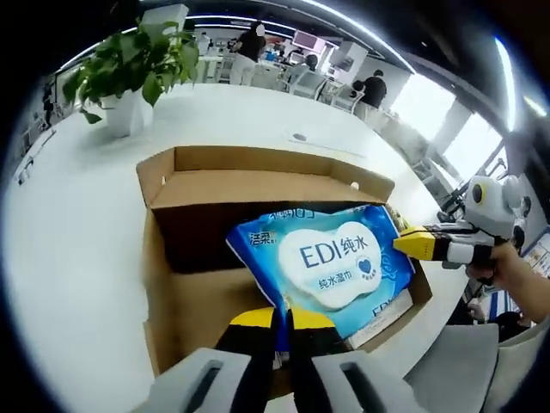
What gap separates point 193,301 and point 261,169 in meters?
0.228

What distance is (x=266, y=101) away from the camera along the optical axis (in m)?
0.606

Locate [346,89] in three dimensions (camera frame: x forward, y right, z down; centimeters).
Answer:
(215.6, 98.9, -210.2)

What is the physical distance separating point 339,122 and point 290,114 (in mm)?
282

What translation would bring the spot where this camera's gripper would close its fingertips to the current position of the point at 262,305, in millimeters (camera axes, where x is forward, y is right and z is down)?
(66, -22, 43)

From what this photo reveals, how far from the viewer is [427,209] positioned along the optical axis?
0.524 m

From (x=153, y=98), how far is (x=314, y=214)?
0.366 metres

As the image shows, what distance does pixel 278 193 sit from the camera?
0.616 feet

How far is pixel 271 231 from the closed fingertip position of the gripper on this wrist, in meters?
0.046

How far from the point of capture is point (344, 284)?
0.128m

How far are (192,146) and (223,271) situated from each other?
7.45 inches

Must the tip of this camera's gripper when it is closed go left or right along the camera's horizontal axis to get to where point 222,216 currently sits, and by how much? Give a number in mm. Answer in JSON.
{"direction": "left", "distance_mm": 53}

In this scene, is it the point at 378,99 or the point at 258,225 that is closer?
the point at 258,225

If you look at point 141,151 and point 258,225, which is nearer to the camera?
point 258,225

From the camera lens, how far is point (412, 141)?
125.99 inches

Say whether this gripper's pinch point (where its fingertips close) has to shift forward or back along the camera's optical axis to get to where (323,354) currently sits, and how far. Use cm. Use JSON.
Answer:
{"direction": "back", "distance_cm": 6.5}

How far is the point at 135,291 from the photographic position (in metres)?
0.147

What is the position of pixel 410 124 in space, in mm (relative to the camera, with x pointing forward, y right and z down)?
(3141, 3101, -2433)

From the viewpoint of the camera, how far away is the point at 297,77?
184.2 centimetres

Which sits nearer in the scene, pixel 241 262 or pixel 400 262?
pixel 400 262

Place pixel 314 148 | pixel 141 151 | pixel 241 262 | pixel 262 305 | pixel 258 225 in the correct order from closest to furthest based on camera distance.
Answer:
pixel 258 225 → pixel 262 305 → pixel 241 262 → pixel 141 151 → pixel 314 148

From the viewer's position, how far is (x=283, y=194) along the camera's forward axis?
0.606 ft

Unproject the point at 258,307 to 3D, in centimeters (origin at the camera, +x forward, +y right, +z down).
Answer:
(18.7, -2.9, 9.4)

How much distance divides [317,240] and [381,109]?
13.113ft

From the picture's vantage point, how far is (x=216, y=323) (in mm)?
162

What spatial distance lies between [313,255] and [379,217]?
103 mm

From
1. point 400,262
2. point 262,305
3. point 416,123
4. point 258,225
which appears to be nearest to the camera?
point 258,225
